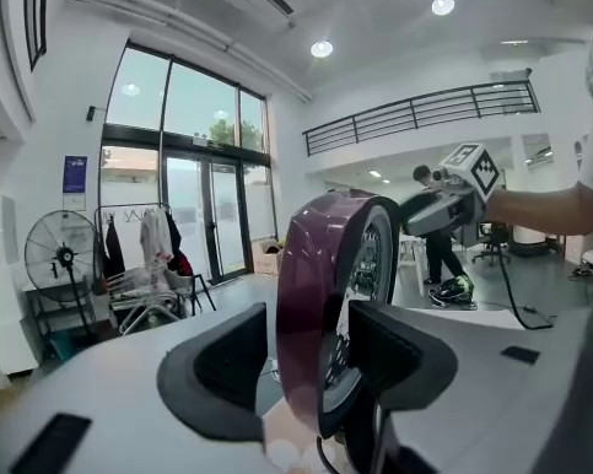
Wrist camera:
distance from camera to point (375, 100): 378.5 cm
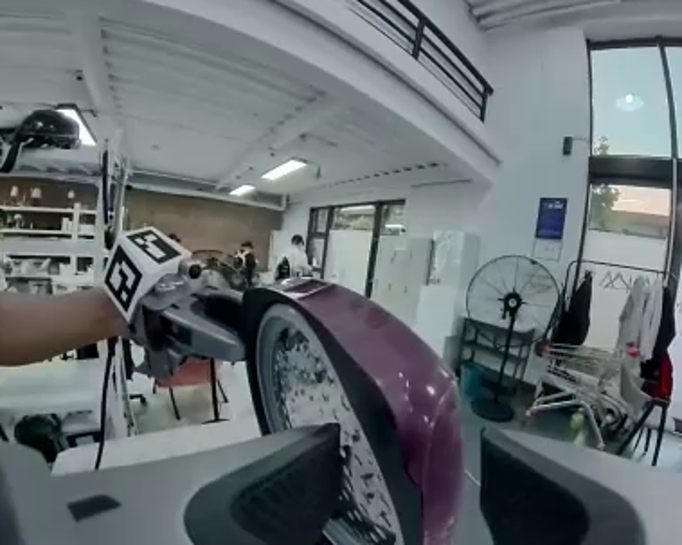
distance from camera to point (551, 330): 216.5 cm
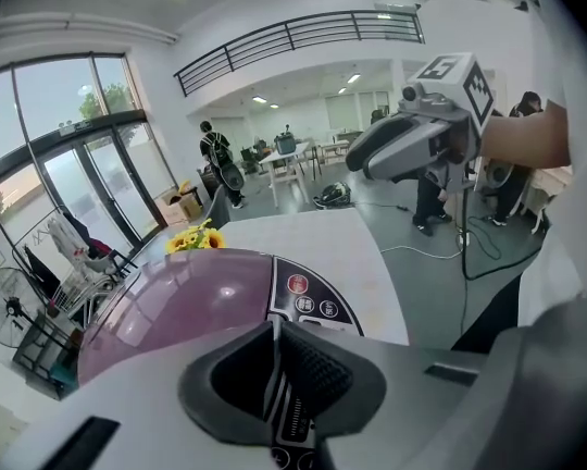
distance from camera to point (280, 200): 288.0 cm
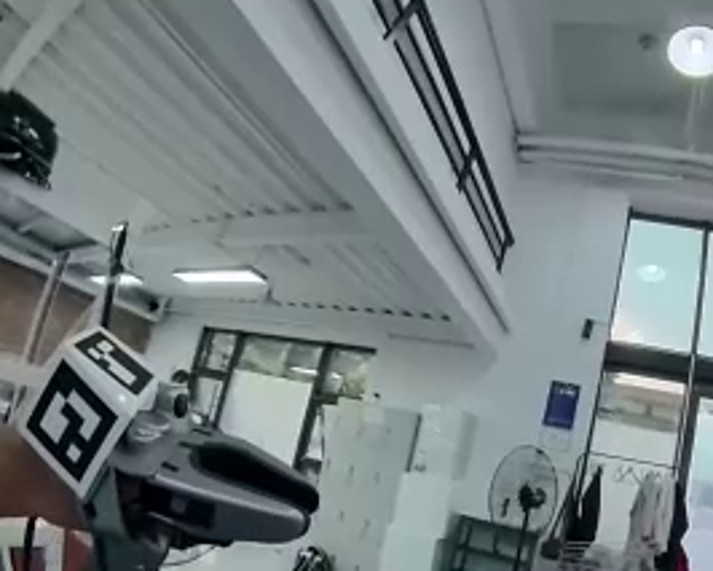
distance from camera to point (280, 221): 339.5 cm
